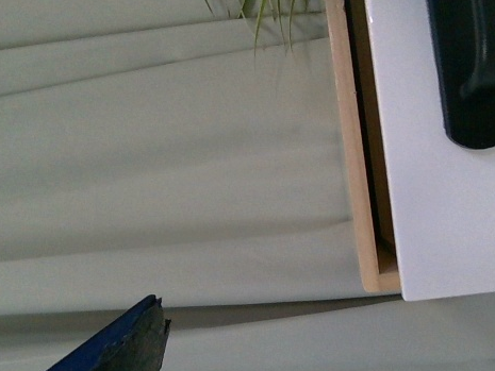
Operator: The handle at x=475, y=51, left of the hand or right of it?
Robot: right
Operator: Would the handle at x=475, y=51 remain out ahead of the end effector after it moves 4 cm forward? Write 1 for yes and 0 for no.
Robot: 1
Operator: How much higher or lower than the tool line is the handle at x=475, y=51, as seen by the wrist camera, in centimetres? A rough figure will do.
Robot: up: 5
